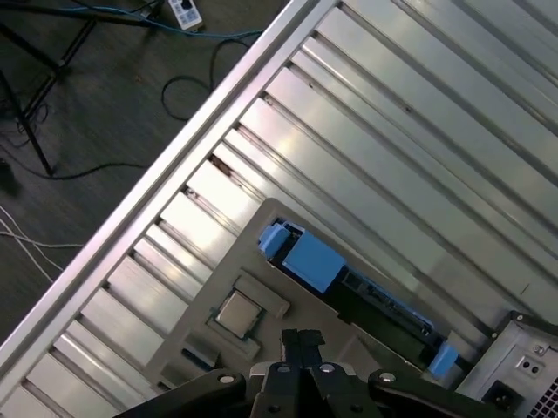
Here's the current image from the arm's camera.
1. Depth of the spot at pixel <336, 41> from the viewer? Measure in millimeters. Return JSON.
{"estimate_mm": 343}
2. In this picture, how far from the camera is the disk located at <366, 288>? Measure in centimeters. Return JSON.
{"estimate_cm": 18.0}
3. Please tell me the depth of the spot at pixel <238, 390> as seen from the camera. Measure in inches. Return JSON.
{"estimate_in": 4.3}
